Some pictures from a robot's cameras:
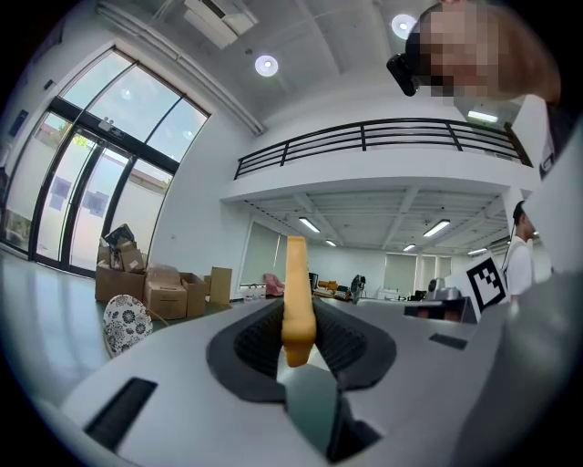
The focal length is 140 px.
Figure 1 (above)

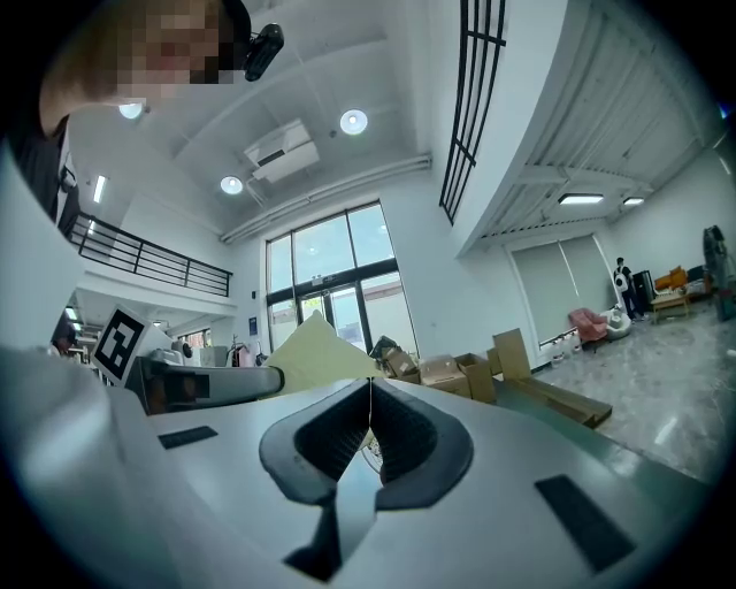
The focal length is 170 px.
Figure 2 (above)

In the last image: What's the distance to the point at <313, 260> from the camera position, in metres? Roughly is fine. Roughly 4.1 m
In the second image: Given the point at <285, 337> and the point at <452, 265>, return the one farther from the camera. The point at <285, 337>
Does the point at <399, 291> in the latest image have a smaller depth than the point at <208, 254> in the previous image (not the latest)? No
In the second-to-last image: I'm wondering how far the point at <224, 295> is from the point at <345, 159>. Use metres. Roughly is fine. Roughly 3.9 m
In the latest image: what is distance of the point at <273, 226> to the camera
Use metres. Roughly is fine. Roughly 4.3 m
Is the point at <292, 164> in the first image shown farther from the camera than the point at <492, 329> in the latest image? No
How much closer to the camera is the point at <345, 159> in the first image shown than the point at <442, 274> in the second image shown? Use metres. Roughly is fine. 1.5 m
